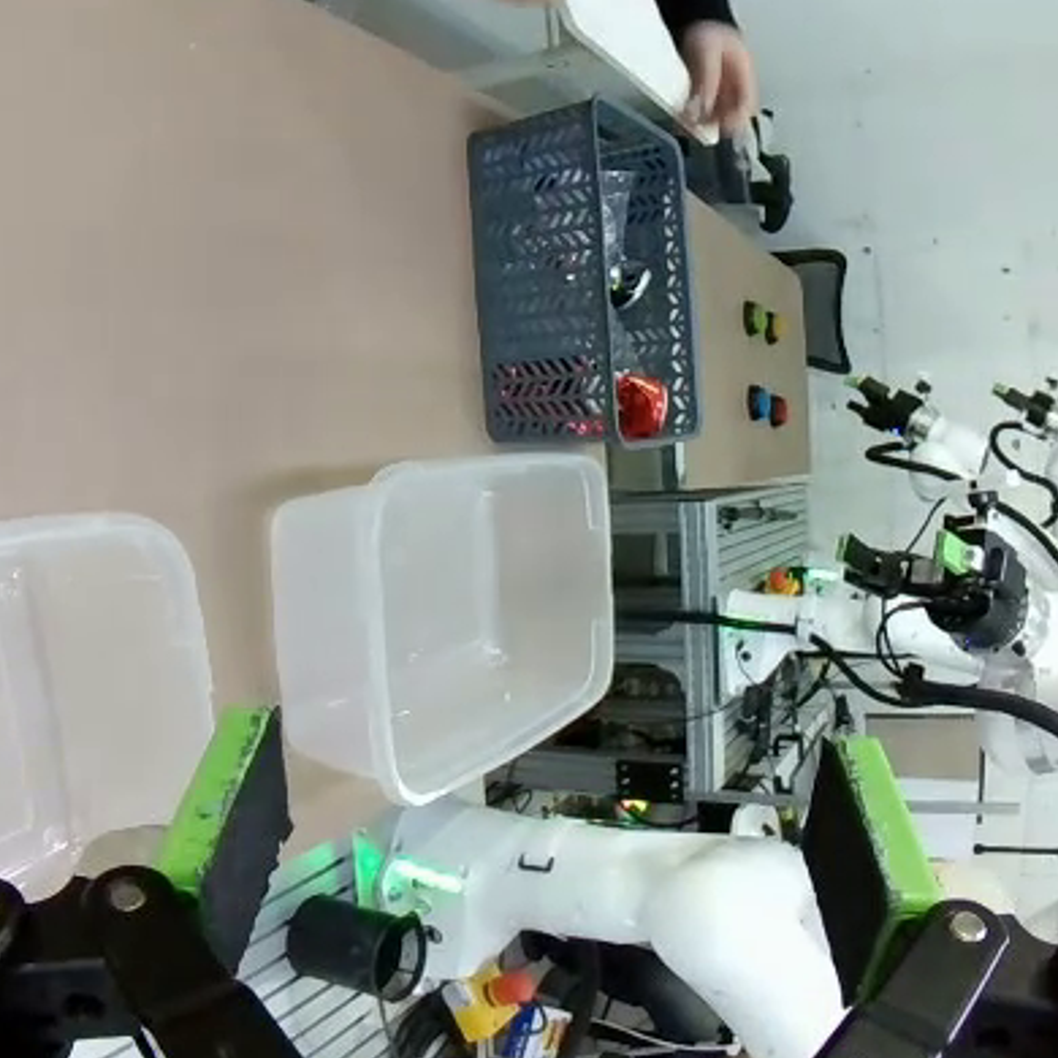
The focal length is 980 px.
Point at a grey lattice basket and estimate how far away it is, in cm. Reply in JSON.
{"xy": [557, 337], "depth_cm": 79.5}
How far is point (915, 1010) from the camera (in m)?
0.08
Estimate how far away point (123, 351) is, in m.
0.52
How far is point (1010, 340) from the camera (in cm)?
280.2
